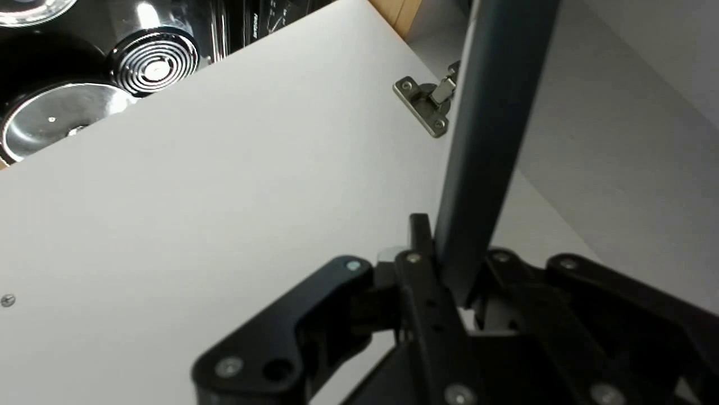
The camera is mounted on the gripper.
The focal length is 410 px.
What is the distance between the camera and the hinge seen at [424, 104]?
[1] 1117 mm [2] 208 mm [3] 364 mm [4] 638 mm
3
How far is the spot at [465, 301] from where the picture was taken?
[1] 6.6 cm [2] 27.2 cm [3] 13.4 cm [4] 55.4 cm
3
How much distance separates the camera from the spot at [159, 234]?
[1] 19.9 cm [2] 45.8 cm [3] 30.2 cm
3
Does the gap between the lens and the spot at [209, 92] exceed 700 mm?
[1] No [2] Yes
1
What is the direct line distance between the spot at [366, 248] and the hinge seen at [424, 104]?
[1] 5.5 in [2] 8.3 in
1
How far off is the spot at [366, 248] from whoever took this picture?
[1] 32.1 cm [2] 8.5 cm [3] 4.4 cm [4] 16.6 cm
1
